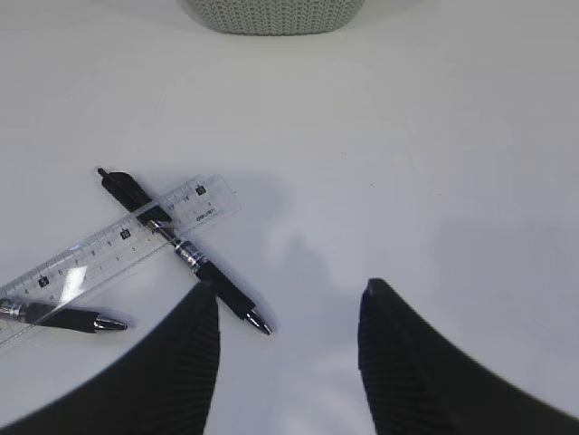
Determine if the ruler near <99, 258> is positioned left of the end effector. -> yes
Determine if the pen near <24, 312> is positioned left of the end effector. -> yes
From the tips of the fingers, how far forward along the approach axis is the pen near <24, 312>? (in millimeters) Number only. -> 100
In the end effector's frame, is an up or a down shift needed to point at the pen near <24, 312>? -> down
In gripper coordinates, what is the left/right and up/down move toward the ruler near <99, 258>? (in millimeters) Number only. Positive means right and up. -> [-104, -62]
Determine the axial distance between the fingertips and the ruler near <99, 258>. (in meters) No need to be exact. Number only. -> 0.12
